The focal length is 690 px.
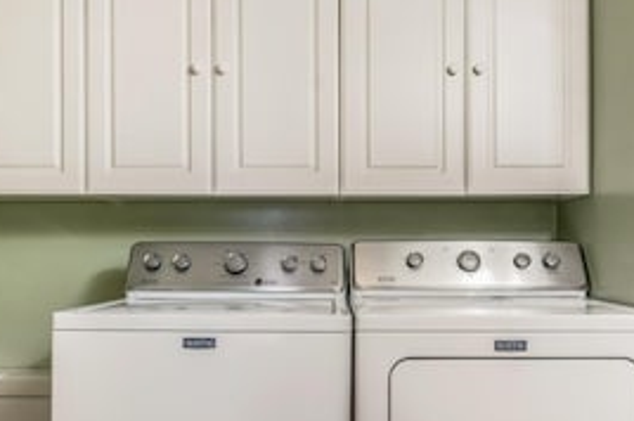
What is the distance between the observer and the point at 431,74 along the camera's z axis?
224 cm

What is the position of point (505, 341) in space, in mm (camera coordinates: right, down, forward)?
(455, 320, 1631)

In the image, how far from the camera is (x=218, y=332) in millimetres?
1659

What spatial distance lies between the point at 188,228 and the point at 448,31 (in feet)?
3.77

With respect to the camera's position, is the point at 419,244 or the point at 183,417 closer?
the point at 183,417

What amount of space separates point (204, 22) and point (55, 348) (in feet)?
3.73

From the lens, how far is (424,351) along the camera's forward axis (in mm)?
1646

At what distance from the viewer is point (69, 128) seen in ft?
7.41

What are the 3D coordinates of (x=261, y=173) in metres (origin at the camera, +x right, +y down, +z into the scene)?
(-0.18, -0.11, 2.24)

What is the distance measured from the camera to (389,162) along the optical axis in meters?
2.24

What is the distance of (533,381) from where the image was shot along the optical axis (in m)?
1.62

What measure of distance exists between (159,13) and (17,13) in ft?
1.48

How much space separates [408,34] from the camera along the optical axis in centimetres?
225

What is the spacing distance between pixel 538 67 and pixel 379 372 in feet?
3.87

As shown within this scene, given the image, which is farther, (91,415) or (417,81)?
(417,81)

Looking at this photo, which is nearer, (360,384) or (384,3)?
(360,384)

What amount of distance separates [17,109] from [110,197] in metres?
0.39

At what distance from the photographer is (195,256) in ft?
7.57

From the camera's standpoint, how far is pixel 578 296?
2.18 metres

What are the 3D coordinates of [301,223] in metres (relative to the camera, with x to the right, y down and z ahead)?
(-0.05, 0.05, 2.56)

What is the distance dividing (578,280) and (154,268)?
1.40 meters
